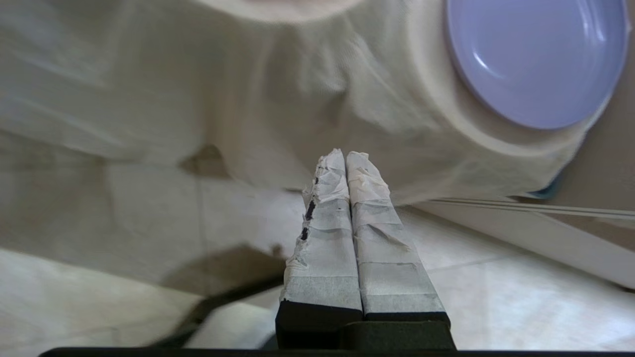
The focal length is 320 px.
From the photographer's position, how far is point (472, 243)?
86.1 cm

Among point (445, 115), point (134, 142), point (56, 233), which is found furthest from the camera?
point (56, 233)

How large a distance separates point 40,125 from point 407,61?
366 mm

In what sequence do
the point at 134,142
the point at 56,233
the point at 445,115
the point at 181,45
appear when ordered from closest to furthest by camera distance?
the point at 181,45
the point at 445,115
the point at 134,142
the point at 56,233

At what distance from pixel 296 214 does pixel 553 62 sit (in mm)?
547

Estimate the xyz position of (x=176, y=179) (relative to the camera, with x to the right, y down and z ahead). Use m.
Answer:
(-0.298, -0.009, 0.672)

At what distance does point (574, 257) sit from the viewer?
67.1 centimetres

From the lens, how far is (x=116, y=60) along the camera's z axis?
0.859 ft

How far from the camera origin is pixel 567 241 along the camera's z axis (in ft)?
1.769

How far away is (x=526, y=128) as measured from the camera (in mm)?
304

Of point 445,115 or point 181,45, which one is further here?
point 445,115

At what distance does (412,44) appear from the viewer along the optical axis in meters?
0.274

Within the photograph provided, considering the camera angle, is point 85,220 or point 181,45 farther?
point 85,220

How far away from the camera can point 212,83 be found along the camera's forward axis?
279 mm

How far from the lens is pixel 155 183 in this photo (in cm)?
66.1

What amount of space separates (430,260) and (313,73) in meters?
0.697

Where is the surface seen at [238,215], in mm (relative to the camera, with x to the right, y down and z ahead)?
(-176, 69, 708)

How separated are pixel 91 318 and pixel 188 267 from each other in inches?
7.87

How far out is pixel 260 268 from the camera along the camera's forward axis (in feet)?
2.366

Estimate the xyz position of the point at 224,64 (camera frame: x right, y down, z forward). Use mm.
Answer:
(-77, -97, 260)

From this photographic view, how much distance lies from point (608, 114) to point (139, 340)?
2.765 ft

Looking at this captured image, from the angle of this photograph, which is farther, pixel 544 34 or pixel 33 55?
pixel 544 34

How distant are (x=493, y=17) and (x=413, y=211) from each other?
1.853ft
